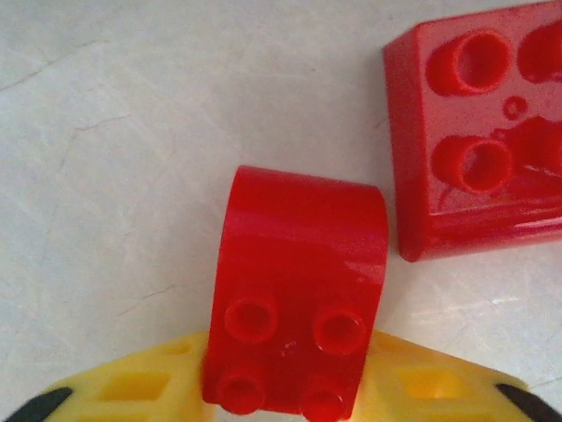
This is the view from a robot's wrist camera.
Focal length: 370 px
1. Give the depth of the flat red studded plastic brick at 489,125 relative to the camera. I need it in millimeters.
Roughly 60 millimeters
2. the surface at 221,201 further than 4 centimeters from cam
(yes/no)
Yes
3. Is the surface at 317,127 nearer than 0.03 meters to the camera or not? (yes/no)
No
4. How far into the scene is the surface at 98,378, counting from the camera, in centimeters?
Roughly 6.6 centimeters
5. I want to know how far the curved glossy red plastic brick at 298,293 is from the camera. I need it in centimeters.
Roughly 6.7 centimeters
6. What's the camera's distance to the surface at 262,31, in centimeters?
Roughly 7.5 centimeters
